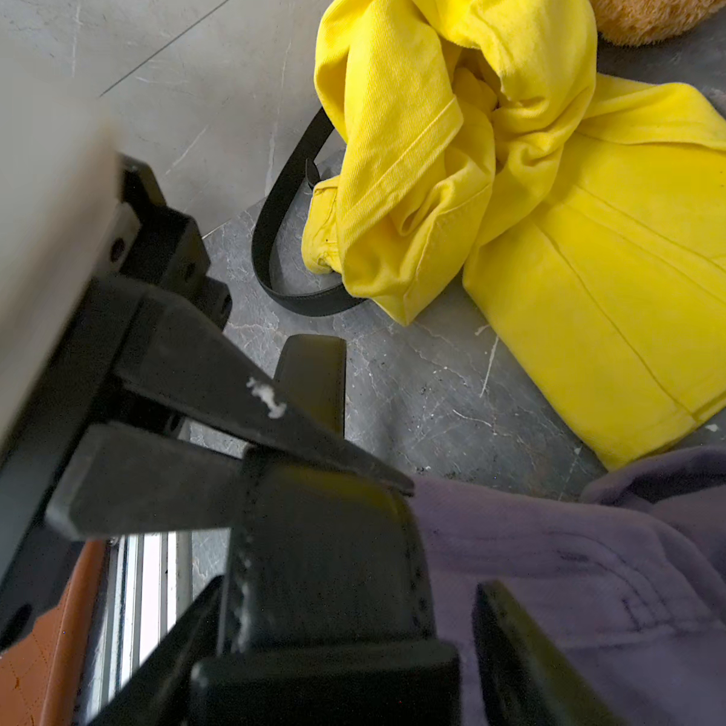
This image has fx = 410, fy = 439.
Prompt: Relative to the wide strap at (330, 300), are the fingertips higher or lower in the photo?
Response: Lower.

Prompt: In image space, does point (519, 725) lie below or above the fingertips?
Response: Below.

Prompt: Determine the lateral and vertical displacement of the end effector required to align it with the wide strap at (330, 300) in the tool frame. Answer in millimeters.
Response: Left: 34mm, then down: 43mm.

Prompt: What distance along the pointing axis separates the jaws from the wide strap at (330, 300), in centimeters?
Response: Around 33.1cm.

